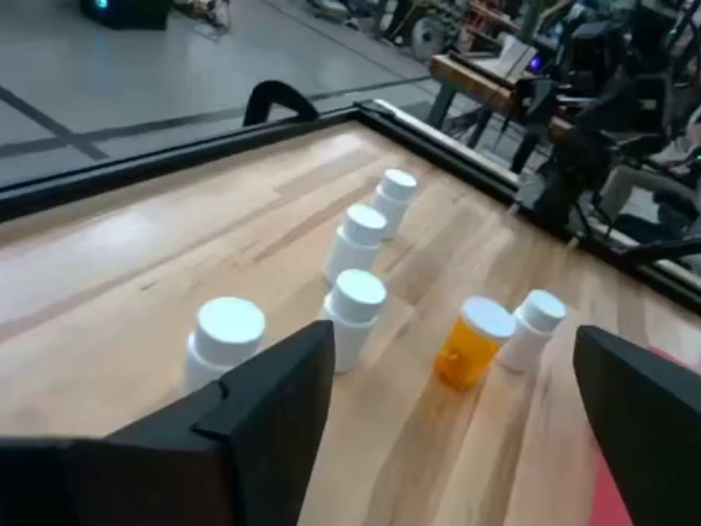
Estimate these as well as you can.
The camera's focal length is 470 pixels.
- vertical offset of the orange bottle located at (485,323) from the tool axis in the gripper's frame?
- 10.8 centimeters down.
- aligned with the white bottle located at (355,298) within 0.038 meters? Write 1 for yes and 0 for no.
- 0
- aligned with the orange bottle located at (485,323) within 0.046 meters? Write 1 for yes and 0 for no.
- 0
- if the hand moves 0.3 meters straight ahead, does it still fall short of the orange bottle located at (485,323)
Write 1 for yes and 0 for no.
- 0
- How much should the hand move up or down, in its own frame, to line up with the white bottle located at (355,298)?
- 7.1 centimeters down.
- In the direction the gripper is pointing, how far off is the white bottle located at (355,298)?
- 19.2 centimeters.
